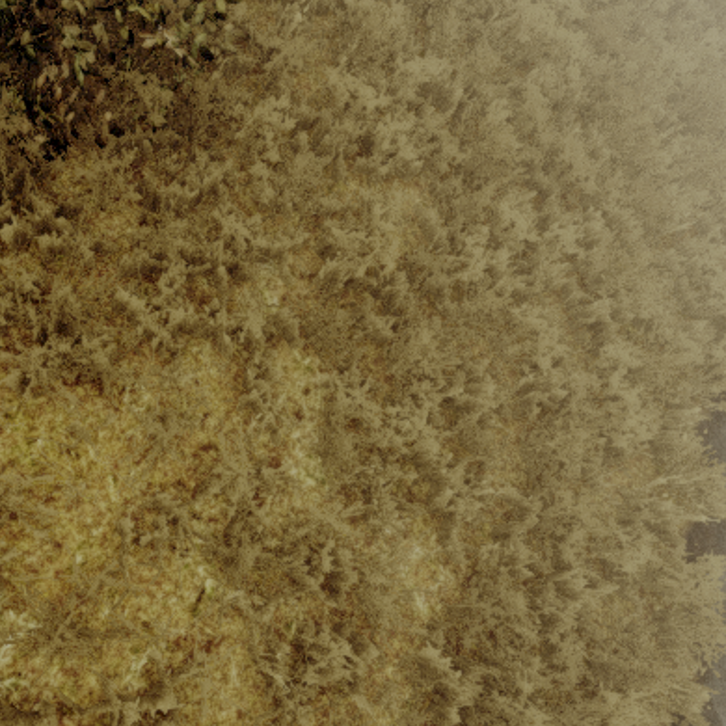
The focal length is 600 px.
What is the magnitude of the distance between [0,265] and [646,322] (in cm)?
604

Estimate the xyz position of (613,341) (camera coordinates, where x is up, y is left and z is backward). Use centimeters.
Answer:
(24, -240, -598)

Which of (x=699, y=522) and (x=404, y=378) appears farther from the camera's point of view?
(x=699, y=522)

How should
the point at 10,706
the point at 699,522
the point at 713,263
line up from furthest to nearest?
the point at 713,263 > the point at 699,522 > the point at 10,706

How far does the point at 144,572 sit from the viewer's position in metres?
3.73

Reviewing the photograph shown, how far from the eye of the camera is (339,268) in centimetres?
470

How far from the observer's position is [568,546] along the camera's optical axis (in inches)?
188

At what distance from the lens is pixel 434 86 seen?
6051mm

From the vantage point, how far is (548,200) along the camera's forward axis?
20.4ft

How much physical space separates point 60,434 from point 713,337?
6.59m

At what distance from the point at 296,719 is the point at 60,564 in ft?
5.67

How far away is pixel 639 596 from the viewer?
552 centimetres

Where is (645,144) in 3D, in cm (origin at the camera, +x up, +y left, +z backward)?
(250, -316, -685)

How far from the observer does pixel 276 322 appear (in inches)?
180

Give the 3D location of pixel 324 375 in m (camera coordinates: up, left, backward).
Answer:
(-0.07, 0.30, -4.43)

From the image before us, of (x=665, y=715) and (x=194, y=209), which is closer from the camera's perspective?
(x=194, y=209)

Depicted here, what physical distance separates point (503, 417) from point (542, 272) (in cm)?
147

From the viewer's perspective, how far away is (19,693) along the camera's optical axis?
10.7 ft

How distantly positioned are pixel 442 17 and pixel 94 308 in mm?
4637

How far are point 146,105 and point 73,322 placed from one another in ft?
5.73

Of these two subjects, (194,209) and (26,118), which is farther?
(194,209)

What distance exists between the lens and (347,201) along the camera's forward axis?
5157 mm

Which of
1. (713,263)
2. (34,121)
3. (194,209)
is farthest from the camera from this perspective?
(713,263)
